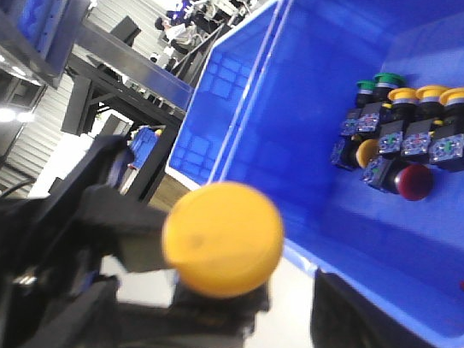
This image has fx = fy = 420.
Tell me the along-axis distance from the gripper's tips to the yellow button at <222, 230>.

2.1 centimeters.

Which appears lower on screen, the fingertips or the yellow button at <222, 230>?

The fingertips.

